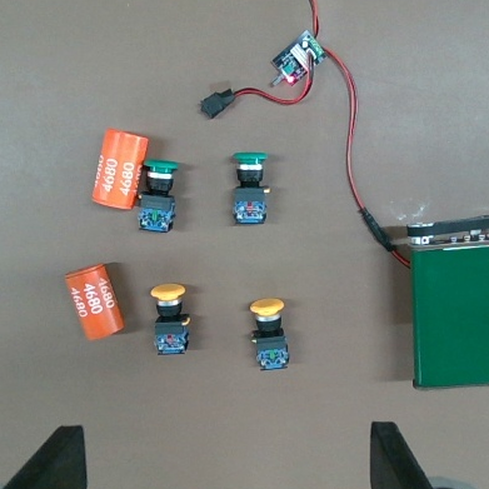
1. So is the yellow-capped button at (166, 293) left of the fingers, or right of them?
Left.
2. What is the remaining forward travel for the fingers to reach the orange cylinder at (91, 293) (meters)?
0.38 m.
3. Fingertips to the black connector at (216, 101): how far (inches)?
17 in.
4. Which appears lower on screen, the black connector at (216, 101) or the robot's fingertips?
The robot's fingertips.
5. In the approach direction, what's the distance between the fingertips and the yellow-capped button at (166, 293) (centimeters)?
39 cm.
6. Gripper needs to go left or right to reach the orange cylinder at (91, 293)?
Left.
